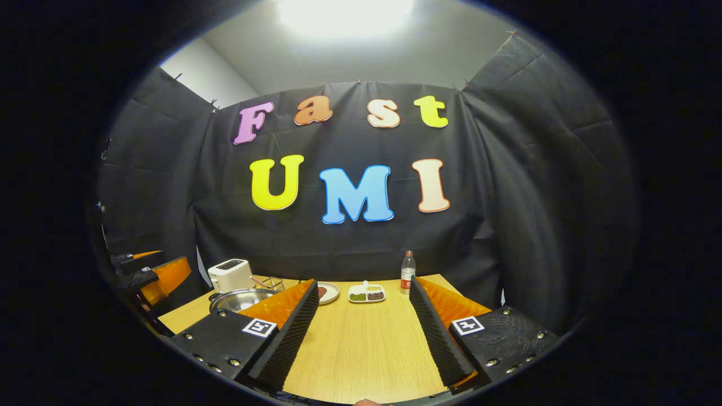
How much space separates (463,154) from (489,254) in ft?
2.04

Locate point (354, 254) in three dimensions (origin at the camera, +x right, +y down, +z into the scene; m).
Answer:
(-0.036, 0.268, 0.872)

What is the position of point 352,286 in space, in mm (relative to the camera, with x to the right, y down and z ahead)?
(-46, 427, 786)

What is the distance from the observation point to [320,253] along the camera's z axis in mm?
880

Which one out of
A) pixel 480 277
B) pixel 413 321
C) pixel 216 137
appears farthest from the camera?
pixel 216 137

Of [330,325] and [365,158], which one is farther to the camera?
[365,158]

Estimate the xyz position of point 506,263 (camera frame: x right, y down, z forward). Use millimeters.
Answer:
(683, 299, 610)

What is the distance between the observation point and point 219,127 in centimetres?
87.7

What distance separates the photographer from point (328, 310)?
0.59 meters

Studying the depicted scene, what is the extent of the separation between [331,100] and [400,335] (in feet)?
4.33

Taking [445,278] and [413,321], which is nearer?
[413,321]

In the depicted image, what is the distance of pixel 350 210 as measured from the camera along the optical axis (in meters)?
0.87

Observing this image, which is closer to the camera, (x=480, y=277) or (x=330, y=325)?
(x=330, y=325)

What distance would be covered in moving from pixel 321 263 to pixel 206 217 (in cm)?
80.3

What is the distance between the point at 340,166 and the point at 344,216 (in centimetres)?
28.2

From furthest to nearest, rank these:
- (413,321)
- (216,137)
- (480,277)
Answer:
(216,137) → (480,277) → (413,321)

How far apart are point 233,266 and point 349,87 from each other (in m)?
1.32

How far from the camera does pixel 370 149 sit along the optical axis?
88.2 centimetres

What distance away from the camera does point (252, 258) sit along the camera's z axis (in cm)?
87.8

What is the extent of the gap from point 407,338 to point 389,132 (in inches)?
40.33

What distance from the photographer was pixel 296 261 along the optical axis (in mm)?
884

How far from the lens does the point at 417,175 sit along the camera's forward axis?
2.839ft

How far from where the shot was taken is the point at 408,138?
0.88 metres
